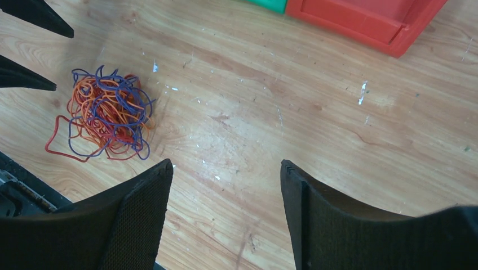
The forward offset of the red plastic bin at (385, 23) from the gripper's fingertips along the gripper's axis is thirteen centimetres.
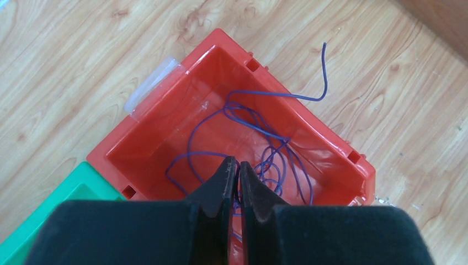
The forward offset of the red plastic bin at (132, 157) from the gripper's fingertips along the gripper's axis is two centimetres.
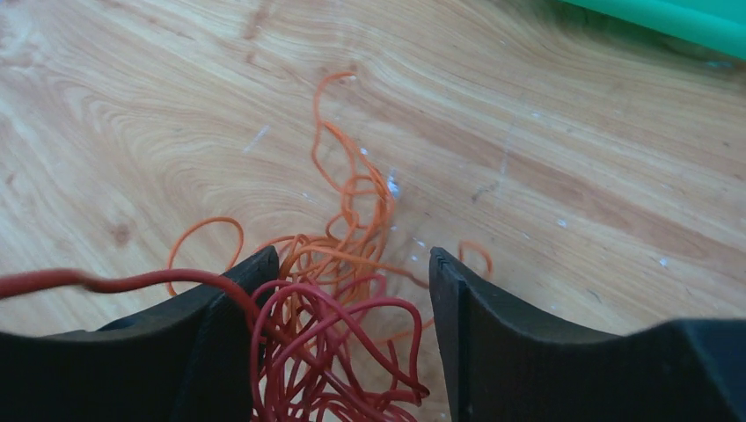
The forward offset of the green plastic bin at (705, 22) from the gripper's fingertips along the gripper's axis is seven centimetres.
